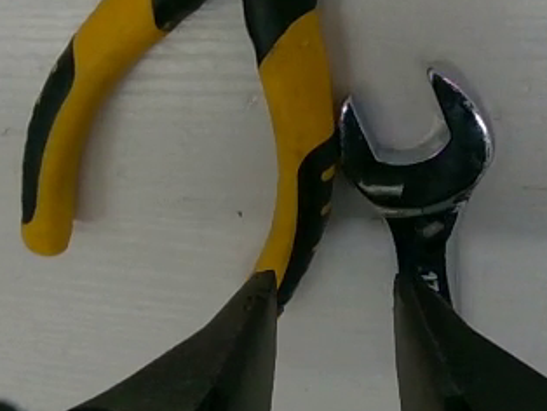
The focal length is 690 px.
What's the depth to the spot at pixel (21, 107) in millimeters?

171

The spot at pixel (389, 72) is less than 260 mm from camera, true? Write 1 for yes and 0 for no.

1

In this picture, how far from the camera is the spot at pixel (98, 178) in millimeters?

177

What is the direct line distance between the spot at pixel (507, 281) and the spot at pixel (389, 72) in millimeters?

62

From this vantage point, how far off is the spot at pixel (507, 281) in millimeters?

166

